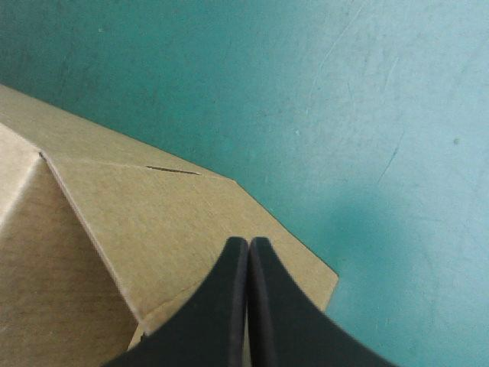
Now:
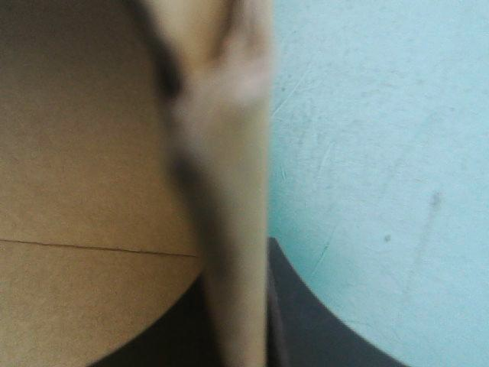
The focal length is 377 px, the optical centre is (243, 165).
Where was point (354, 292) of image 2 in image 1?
[423, 193]
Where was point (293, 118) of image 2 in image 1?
[359, 38]
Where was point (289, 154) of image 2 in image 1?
[355, 73]
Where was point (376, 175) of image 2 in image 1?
[443, 83]
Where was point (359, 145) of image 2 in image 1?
[425, 56]
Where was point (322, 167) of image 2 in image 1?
[388, 81]
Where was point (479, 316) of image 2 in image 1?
out of view
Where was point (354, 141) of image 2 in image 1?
[419, 53]
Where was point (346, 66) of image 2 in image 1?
out of view
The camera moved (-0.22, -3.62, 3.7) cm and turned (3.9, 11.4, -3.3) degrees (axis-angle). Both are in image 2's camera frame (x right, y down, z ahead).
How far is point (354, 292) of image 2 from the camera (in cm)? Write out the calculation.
Same point in image 1: (423, 193)
Lens distortion: small
Without the rotation = (423, 193) rotated by (-3.9, -11.4, 3.3) degrees = (336, 224)
Disparity in y = 224 - 292 = -68 px
Pixels from centre = 224 - 165 = 59 px
Depth = (focal length * move down - pixels from centre * move ahead) / disparity = (377 * (-3.62) - 59 * 3.7) / (-68) = (-1364.74 - 218.3) / (-68) = -1583.04 / (-68) = 23.3 cm
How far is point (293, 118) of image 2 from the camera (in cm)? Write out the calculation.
Same point in image 1: (359, 38)
Lens distortion: small
Without the rotation = (359, 38) rotated by (-3.9, -11.4, 3.3) degrees = (285, 75)
Disparity in y = 75 - 118 = -43 px
Pixels from centre = 75 - 165 = -90 px
Depth = (focal length * move down - pixels from centre * move ahead) / disparity = (377 * (-3.62) - (-90) * 3.7) / (-43) = (-1364.74 - (-333)) / (-43) = -1031.74 / (-43) = 24.0 cm
